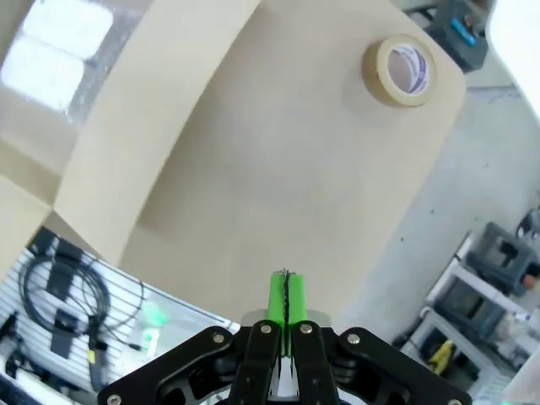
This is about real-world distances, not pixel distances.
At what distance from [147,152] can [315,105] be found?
0.883 ft

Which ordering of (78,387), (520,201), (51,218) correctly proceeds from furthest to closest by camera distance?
(520,201) → (78,387) → (51,218)

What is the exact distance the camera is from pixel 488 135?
1.595m

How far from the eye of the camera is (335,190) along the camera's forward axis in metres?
0.465

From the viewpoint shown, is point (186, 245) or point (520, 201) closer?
point (186, 245)

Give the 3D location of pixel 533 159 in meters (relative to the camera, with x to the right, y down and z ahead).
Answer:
(2.076, -0.397, 1.742)

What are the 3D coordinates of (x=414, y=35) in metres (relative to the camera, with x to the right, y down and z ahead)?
(0.244, -0.296, 0.419)

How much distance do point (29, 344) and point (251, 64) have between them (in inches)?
34.02

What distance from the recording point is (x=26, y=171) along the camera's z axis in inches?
12.81

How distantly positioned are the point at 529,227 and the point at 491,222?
57.9cm

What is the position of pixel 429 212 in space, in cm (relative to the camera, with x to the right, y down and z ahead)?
(93.5, 1.7, 164.4)

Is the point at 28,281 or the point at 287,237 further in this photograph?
the point at 28,281

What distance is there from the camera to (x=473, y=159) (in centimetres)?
161.6

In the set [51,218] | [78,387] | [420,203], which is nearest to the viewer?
[51,218]

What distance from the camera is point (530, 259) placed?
140.4 cm

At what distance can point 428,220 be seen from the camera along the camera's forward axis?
1.657m

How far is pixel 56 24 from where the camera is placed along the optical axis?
264 mm

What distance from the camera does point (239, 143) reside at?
0.420 metres

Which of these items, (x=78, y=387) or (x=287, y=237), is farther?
(x=78, y=387)

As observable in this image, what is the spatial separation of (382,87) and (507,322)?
184.1 centimetres

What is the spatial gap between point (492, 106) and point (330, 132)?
1846 mm

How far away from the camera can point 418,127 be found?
46.3cm

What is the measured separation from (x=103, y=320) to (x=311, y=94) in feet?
2.071
